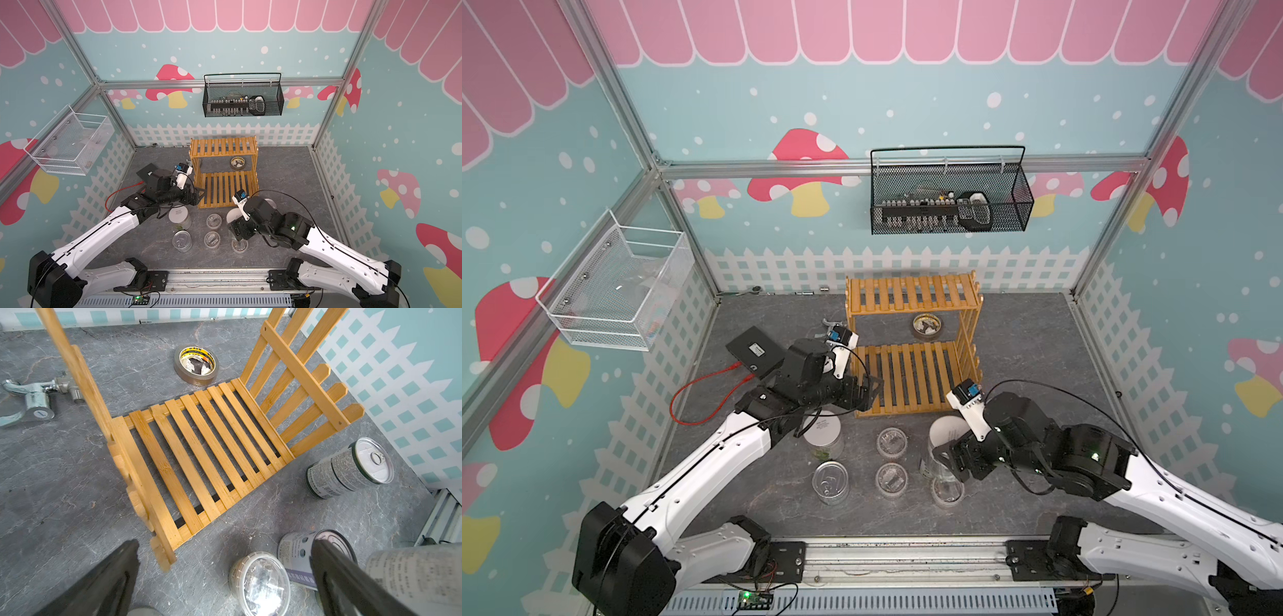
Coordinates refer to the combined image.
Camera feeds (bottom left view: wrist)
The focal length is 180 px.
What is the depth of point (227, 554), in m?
0.276
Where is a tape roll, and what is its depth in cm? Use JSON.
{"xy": [197, 364], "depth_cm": 41.0}
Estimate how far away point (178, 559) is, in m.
0.254
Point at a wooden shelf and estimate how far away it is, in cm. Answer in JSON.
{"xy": [215, 448], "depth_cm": 32.4}
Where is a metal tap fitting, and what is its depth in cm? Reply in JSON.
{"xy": [32, 400], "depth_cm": 25.4}
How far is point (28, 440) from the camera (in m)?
0.257
